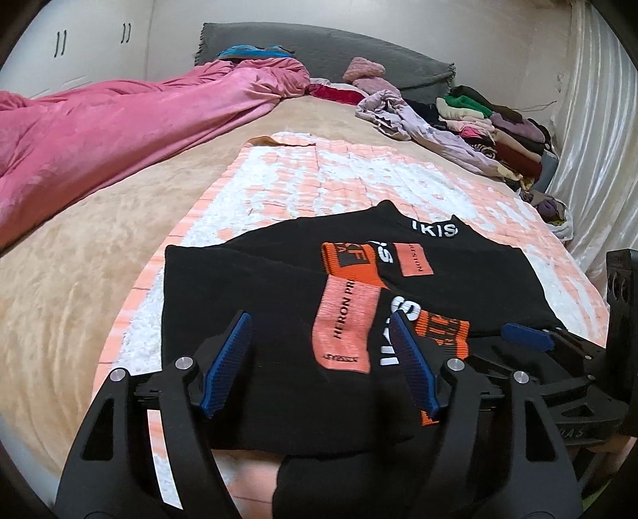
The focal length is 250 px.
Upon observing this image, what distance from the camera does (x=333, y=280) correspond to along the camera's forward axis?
0.588 feet

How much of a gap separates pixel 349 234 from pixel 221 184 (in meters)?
0.200

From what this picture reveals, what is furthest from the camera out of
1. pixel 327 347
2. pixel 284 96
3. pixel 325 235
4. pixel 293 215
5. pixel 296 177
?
pixel 284 96

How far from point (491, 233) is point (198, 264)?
47.6 cm

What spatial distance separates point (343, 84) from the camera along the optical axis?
141.1 centimetres

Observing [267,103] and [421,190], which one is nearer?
[421,190]

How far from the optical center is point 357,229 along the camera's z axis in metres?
0.263

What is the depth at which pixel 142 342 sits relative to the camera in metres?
0.141

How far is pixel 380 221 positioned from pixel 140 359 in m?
0.277

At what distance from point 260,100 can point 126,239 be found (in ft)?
2.377

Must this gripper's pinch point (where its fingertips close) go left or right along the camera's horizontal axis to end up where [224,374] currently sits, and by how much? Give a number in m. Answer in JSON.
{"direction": "left", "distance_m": 0.034}

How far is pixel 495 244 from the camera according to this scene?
0.329 metres

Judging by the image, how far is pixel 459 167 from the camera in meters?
0.746

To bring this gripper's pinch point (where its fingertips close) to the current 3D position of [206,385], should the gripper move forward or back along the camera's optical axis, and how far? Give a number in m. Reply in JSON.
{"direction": "back", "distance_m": 0.067}

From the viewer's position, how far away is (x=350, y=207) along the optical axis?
1.083ft

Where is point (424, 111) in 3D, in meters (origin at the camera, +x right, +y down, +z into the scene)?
(0.797, -1.081, 1.504)

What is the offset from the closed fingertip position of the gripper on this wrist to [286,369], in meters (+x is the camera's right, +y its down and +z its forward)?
(-0.018, 0.031, -0.003)

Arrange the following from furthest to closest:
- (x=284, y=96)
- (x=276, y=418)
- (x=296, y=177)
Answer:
(x=284, y=96) → (x=296, y=177) → (x=276, y=418)

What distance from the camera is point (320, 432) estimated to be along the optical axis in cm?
10.9

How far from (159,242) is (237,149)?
0.305 metres

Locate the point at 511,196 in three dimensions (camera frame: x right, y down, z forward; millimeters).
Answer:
(707, -212, 674)

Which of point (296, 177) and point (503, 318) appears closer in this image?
point (503, 318)

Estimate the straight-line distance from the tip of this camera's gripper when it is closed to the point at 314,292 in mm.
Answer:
41

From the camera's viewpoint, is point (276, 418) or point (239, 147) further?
point (239, 147)

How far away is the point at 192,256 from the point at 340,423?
0.151 m

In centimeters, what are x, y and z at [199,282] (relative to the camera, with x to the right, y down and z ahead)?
(-8.2, 1.9, 15.5)

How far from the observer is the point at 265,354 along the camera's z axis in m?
0.131
